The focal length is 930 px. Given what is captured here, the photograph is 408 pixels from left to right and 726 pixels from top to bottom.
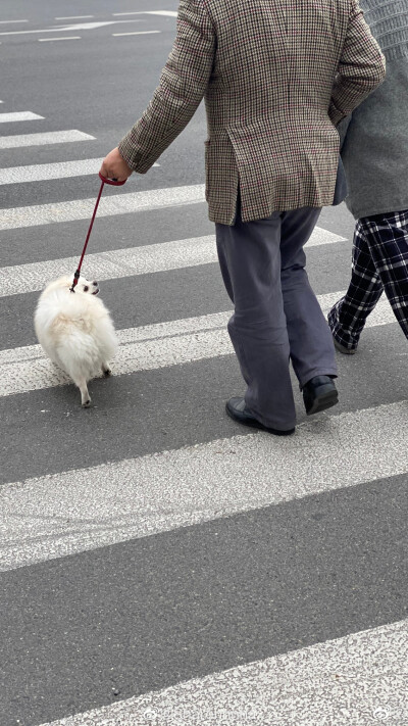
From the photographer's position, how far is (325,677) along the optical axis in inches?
106

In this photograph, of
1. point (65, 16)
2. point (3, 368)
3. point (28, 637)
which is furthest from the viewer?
point (65, 16)

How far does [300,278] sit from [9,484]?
1.54 metres

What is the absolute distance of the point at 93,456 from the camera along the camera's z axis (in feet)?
12.9

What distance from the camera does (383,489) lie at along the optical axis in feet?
12.0

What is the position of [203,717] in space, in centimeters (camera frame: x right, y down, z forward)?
(0, 97, 256)

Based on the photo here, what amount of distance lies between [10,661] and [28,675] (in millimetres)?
88

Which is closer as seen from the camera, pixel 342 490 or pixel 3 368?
pixel 342 490

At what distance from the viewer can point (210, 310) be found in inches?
214

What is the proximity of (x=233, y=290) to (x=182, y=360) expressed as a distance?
90cm

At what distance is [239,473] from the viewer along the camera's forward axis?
3.79 metres

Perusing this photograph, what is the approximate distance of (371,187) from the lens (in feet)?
13.5

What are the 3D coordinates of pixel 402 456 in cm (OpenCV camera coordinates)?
(83, 39, 390)

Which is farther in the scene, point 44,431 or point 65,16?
point 65,16

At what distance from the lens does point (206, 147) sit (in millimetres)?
3791

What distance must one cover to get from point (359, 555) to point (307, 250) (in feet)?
11.4

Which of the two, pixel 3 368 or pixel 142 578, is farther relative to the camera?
pixel 3 368

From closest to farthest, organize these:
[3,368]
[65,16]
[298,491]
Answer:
[298,491]
[3,368]
[65,16]

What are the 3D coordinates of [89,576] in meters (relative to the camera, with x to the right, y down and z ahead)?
(-0.39, 0.72, 3.15)

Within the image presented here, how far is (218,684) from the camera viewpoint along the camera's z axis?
2680 millimetres

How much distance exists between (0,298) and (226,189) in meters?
2.32

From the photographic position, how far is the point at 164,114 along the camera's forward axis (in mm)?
3594

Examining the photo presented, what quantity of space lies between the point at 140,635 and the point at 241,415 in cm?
151
